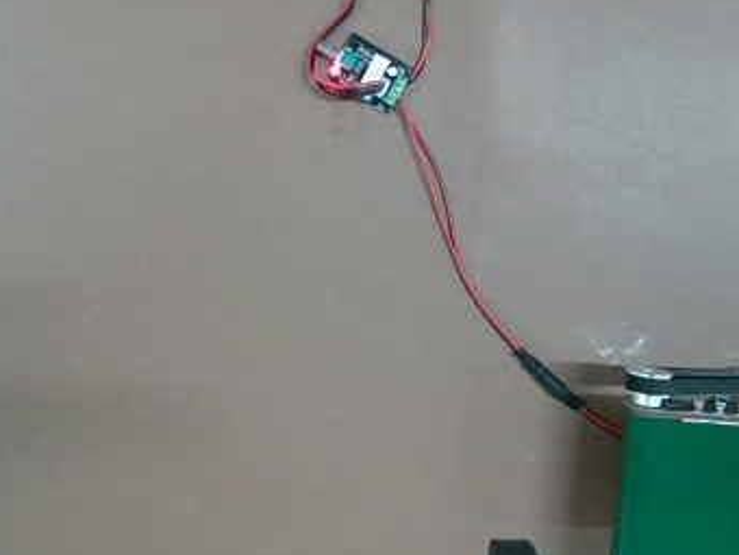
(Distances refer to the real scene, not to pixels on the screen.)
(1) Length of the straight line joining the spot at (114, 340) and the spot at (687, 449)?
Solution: 0.380m
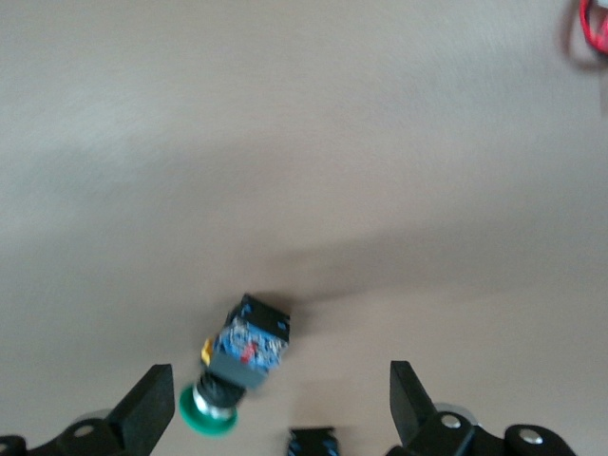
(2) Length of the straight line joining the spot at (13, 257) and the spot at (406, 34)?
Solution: 0.251m
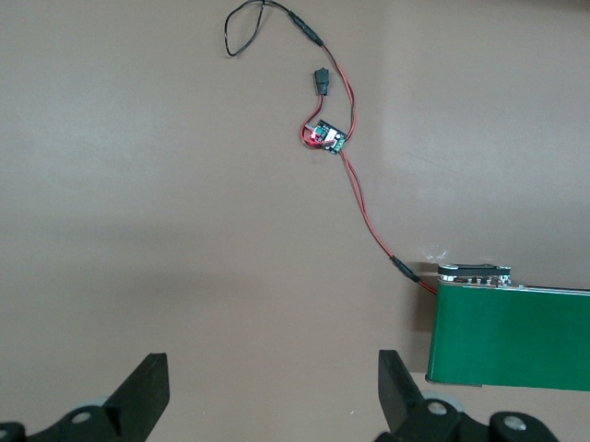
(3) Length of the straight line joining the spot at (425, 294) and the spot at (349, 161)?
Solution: 0.250m
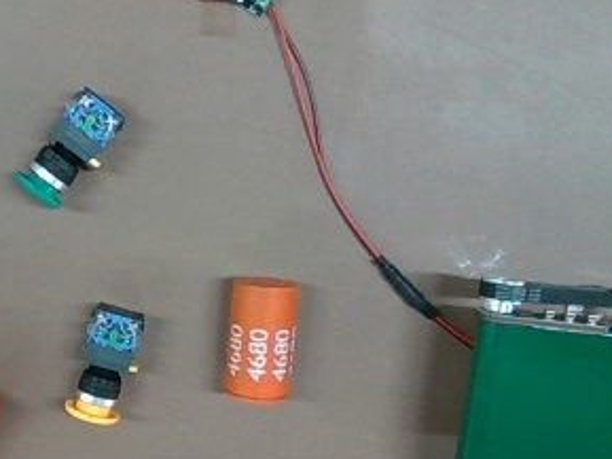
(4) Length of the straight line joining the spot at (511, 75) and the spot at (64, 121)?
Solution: 0.308m
